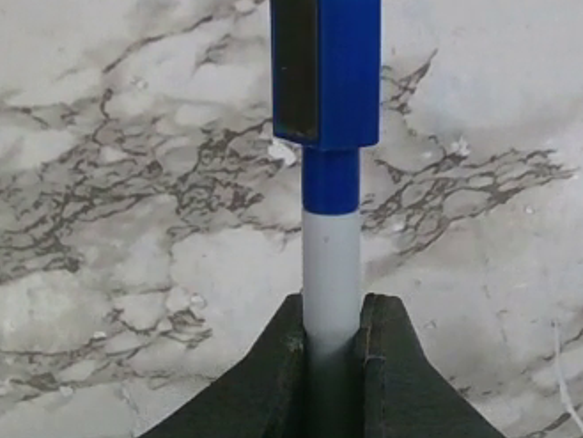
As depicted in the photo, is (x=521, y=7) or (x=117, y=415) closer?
(x=117, y=415)

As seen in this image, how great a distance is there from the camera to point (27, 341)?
8.78 inches

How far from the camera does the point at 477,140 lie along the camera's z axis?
0.236 meters

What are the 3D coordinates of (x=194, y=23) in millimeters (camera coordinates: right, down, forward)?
(-29, -59, 236)

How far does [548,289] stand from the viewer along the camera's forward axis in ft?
0.760

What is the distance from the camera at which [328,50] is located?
0.106 metres

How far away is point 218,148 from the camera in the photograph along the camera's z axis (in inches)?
9.14

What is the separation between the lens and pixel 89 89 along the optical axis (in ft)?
0.762

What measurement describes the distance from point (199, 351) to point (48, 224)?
0.056 meters

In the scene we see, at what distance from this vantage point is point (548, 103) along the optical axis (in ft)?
0.783

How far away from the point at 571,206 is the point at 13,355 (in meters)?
0.171

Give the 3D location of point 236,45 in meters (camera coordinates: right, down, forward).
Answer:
(-0.016, -0.053, 0.236)

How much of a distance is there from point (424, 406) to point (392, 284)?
0.143 m

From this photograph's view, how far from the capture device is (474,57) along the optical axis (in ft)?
0.785

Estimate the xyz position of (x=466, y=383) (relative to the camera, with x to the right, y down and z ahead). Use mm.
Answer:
(53, 50, 227)

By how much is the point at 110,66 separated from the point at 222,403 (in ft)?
0.535

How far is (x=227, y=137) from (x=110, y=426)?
0.291 feet

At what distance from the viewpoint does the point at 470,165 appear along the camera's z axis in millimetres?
235

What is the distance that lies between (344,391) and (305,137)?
1.45 inches
